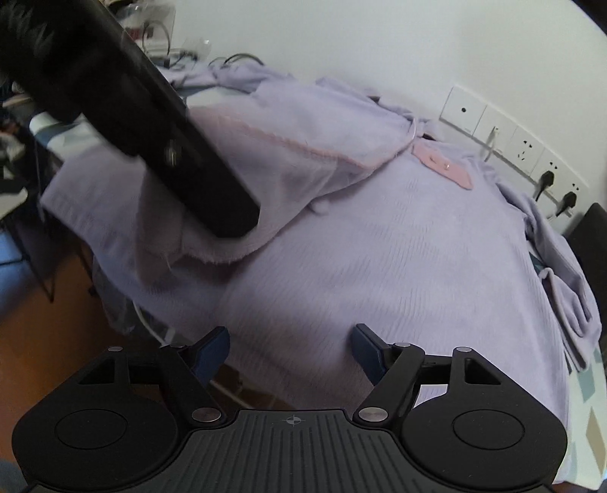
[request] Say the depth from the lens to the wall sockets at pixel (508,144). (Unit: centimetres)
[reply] About 46.8 centimetres from the camera.
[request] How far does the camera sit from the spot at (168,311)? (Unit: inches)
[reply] 5.7 inches or so.
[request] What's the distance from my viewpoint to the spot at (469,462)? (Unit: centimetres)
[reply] It's roughly 3.5 centimetres from the lens.
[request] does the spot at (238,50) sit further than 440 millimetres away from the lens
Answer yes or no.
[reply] Yes
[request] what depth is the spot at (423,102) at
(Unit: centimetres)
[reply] The depth is 52.8 centimetres.
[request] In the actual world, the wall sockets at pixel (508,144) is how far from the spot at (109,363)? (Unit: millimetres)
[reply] Estimated: 746 millimetres.
